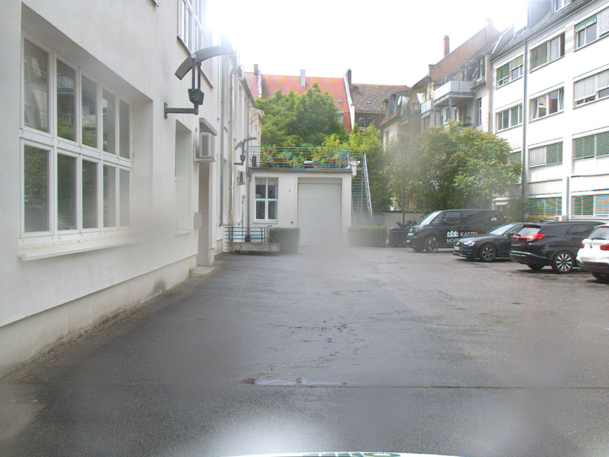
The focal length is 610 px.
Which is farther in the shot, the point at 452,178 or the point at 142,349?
the point at 452,178

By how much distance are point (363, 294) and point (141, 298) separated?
13.0 feet

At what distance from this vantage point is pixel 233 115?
2758 centimetres

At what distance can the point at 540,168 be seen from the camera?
126ft

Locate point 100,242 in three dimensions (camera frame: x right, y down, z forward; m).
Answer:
(-2.58, 0.16, 7.83)

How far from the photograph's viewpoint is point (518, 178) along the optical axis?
41348 mm

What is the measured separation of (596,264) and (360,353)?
34.7 feet

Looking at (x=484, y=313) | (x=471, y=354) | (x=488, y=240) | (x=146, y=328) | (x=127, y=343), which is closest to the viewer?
(x=471, y=354)

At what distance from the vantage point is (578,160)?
1348 inches

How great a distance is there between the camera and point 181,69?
10817mm

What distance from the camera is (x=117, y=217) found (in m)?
9.31

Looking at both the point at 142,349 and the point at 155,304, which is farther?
the point at 155,304

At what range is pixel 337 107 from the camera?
214ft

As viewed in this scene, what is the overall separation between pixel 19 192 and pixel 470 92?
46588mm

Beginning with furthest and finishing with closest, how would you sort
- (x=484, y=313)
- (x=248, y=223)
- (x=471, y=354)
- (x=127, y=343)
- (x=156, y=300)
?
(x=248, y=223), (x=156, y=300), (x=484, y=313), (x=127, y=343), (x=471, y=354)

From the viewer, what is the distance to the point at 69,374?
17.9 ft

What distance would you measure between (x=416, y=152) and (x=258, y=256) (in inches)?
881

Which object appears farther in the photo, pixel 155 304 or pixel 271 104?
pixel 271 104

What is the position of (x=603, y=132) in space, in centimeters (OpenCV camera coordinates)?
(1558, -477, 3170)

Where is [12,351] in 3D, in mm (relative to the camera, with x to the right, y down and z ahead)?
(-2482, 993, 5288)

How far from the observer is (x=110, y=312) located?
8.02 metres

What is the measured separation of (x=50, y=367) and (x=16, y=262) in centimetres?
99

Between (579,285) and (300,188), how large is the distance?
74.1ft
